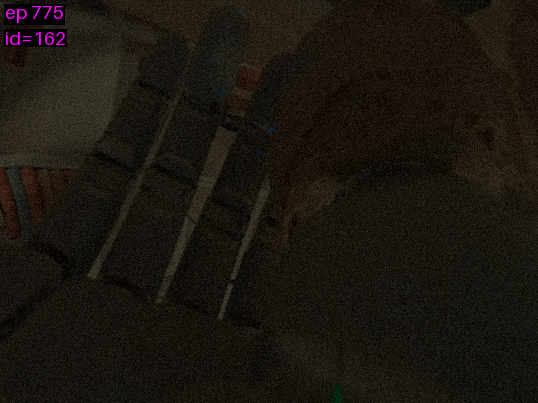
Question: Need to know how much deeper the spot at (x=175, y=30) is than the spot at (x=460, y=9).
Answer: 10.8 inches.

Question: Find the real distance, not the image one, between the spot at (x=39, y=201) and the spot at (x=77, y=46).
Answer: 8.6 inches.

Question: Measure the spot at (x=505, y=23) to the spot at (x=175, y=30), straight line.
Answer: 16.8 inches.

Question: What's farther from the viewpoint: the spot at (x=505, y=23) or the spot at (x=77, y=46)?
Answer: The spot at (x=77, y=46).

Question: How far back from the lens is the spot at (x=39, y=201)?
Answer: 21.7 inches.

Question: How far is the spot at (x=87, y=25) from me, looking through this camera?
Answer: 21.3 inches.

